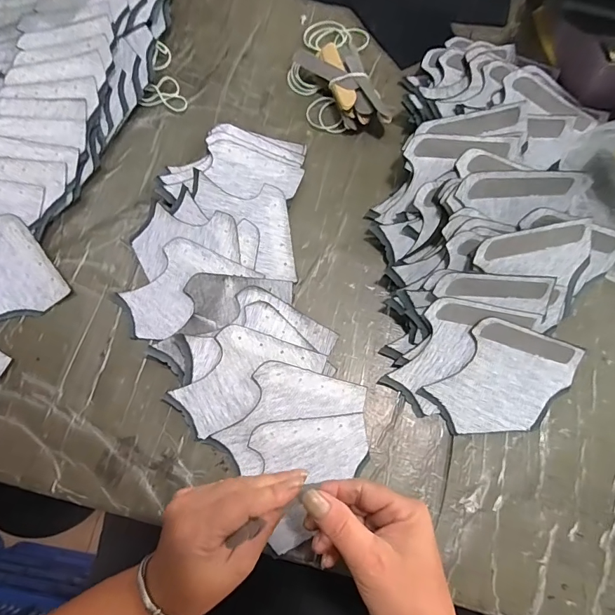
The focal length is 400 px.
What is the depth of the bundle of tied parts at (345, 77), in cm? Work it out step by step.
Edge pixels: (321, 20), (352, 132)
Physical size ≈ 12.9 cm
Size in the image = sqrt((352 - 321)^2 + (132 - 20)^2) = 116 px
Depth = focal length * physical size / size in the image = 400 * 12.9 / 116 = 44.5 cm
